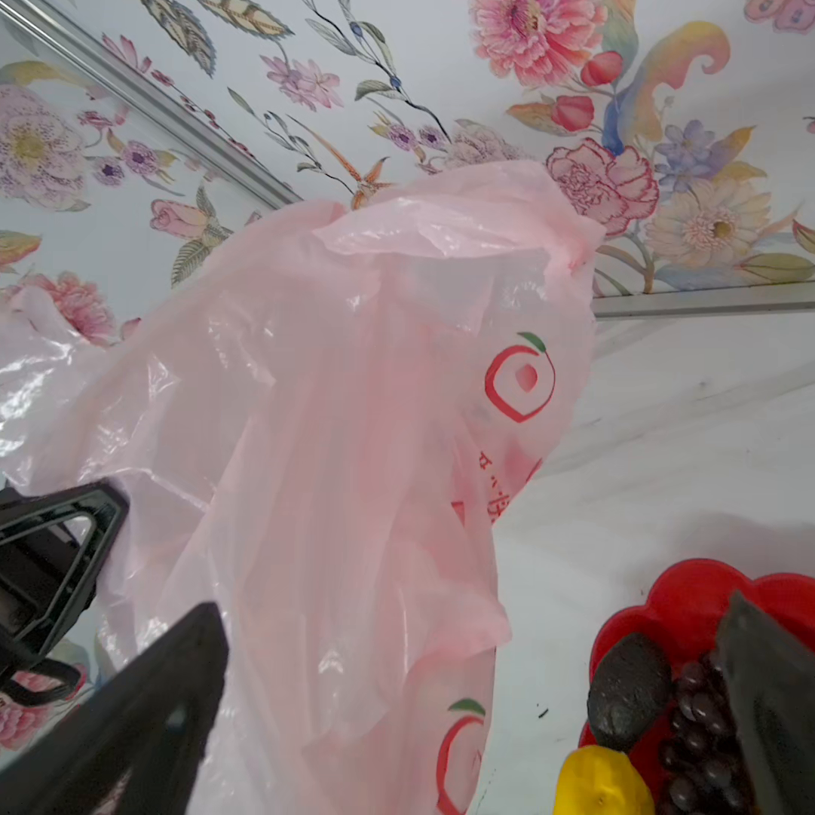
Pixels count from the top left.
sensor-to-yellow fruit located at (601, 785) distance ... 34.1 cm
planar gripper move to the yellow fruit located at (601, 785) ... right by 9.2 cm, then down by 31.7 cm
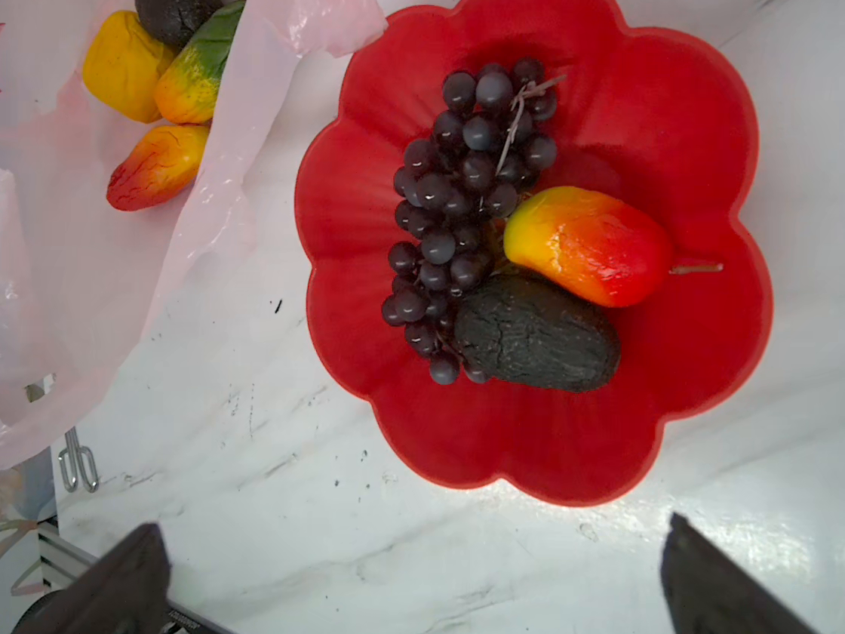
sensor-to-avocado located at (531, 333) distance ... 24.9 cm
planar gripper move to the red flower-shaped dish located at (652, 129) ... right by 11.8 cm, then up by 3.4 cm
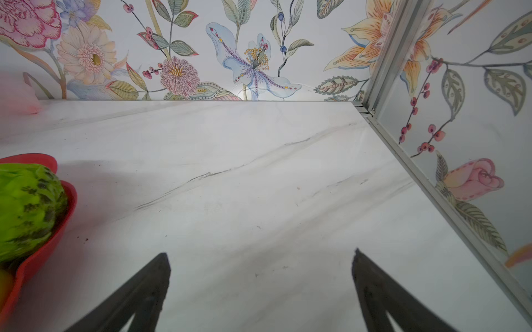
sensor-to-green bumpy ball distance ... 13.3 cm
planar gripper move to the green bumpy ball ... left by 15.3 cm, then up by 0.5 cm
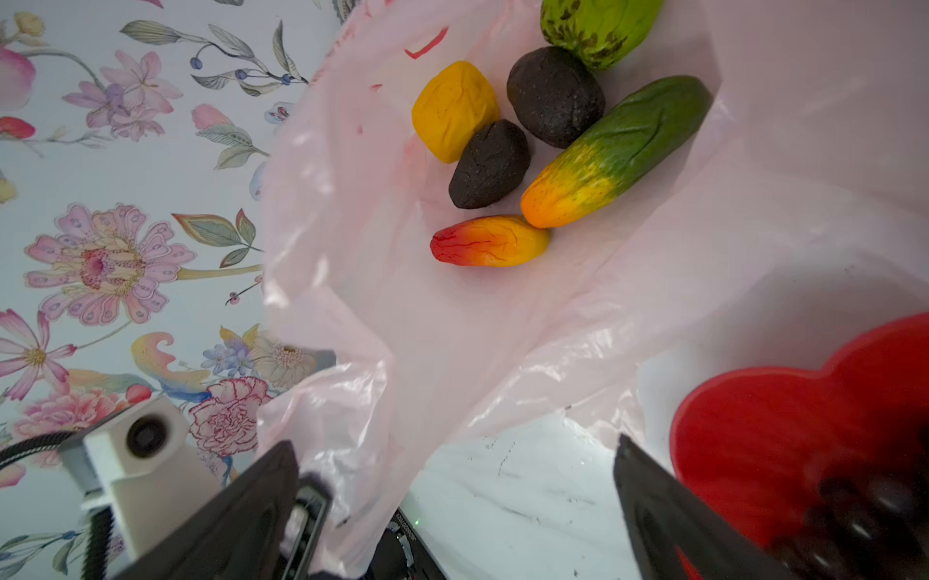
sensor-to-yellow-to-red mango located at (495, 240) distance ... 27.1 cm
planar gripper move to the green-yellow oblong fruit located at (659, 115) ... right by 12.4 cm, then up by 8.0 cm
